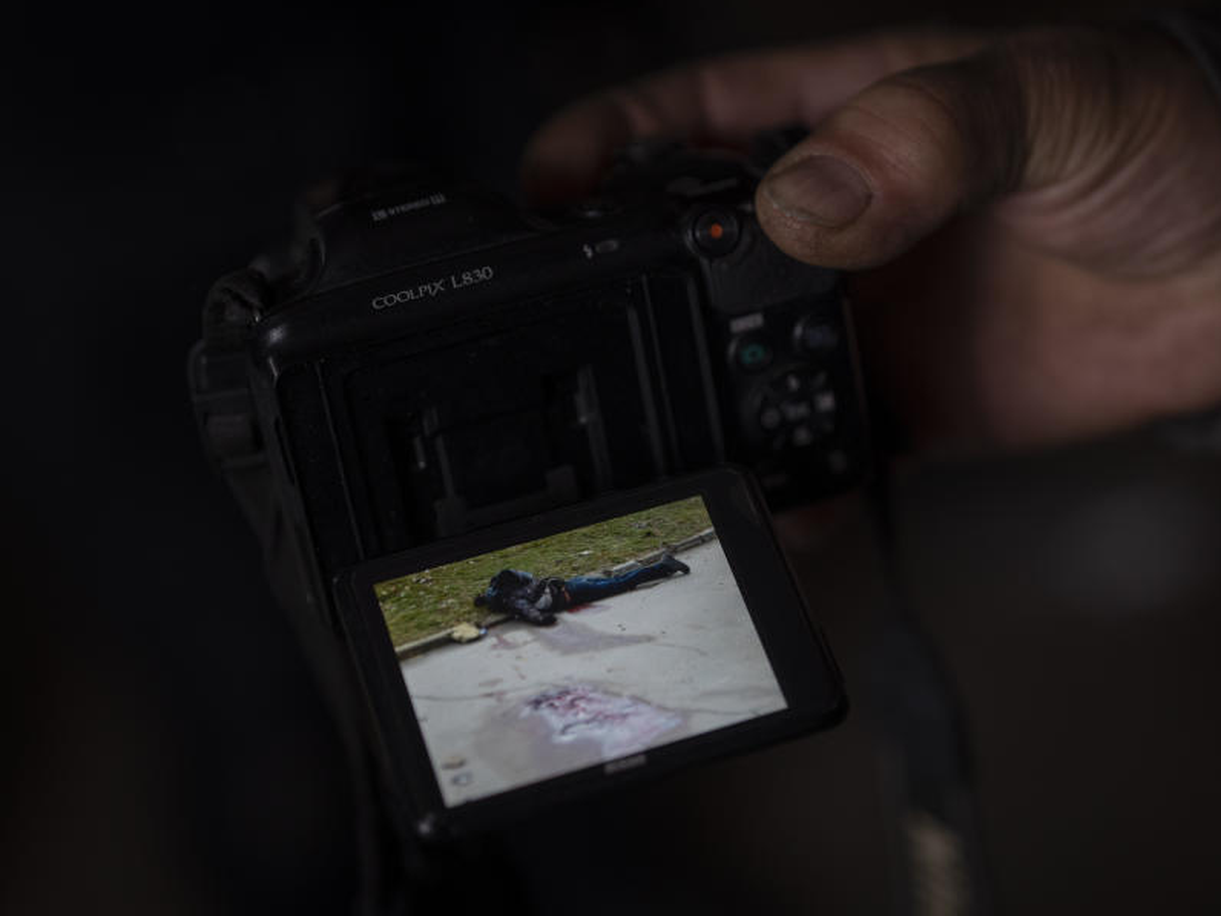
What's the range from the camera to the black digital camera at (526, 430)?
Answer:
I'd say 39.8 cm.
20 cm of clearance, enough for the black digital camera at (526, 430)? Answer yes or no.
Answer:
yes
